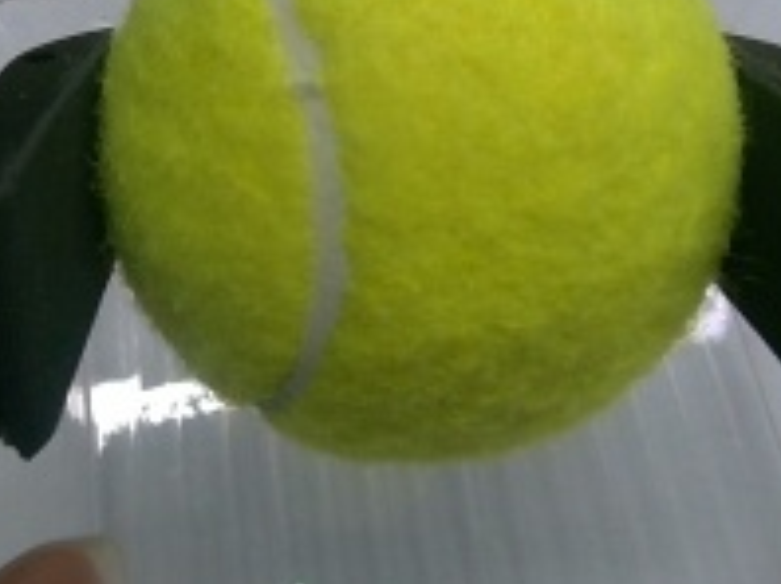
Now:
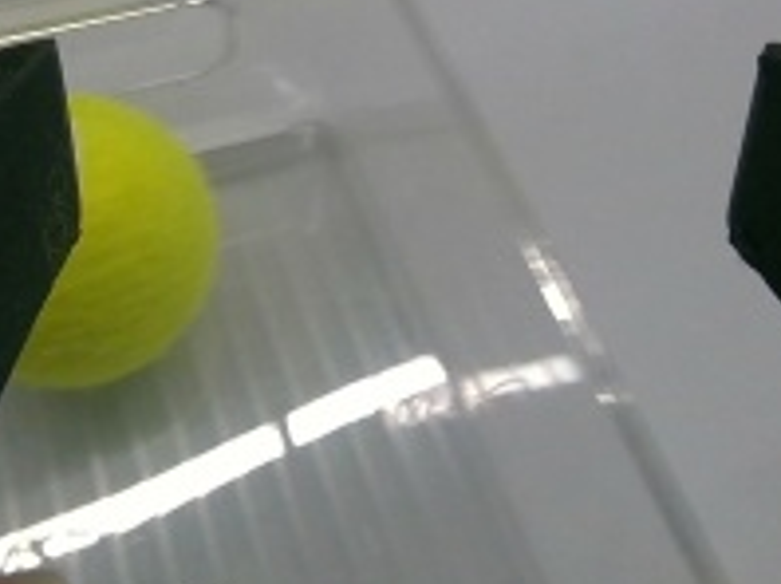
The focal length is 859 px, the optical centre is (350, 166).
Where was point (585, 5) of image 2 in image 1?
out of view
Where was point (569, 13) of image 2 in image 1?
out of view
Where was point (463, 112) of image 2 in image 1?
out of view
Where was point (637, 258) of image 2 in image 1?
out of view
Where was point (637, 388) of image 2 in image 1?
out of view
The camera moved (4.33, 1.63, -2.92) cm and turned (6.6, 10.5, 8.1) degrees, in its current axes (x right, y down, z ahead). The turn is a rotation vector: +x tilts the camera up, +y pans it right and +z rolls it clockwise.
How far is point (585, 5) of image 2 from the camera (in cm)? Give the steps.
In image 1: out of view, so can't triangulate
Estimated depth ≈ 31.4 cm
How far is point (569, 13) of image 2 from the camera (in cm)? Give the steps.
In image 1: out of view, so can't triangulate
Estimated depth ≈ 31.0 cm
